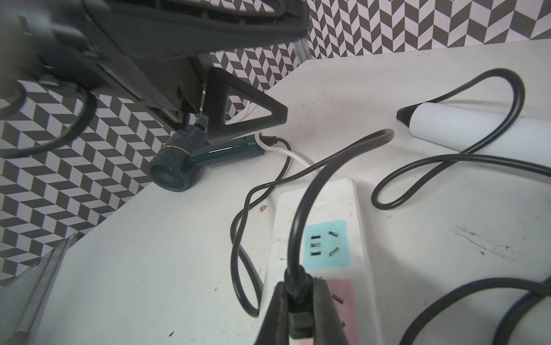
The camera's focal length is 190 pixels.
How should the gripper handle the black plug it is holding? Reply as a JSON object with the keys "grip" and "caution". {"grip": "hold the plug by its body, not by the cord", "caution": "line the prongs up with the slots before pushing, and do not force it"}
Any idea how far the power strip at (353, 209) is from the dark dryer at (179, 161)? 288 millimetres
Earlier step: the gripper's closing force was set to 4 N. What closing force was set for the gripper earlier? 4 N
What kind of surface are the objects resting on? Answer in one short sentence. They are resting on a pale, slightly marked flat surface.
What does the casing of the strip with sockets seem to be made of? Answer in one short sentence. It seems to be made of hard plastic.
